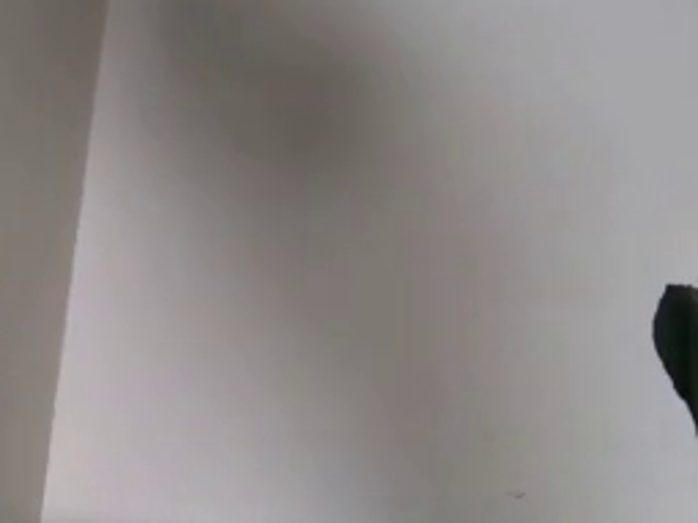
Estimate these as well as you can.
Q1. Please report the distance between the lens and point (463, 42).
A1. 40.7 cm.

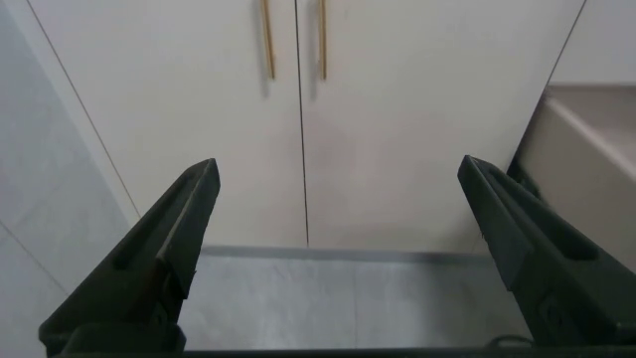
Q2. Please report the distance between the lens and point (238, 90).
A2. 56.3 cm.

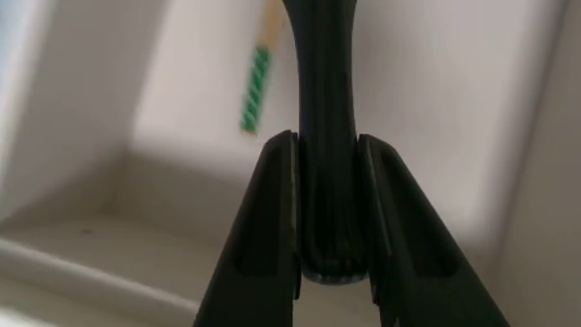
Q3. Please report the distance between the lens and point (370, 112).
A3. 33.9 cm.

